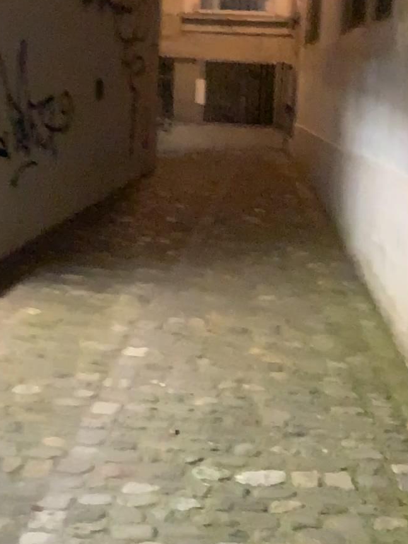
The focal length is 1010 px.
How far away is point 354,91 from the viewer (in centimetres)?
499

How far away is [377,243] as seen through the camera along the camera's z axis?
4.25 m

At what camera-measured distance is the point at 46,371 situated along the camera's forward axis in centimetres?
337

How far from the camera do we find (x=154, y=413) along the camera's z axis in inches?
121

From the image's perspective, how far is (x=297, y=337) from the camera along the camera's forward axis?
3778mm

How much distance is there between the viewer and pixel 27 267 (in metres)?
4.65

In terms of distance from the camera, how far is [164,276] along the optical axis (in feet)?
14.9

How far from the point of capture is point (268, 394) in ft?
10.6

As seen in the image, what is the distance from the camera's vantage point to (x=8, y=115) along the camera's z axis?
187 inches
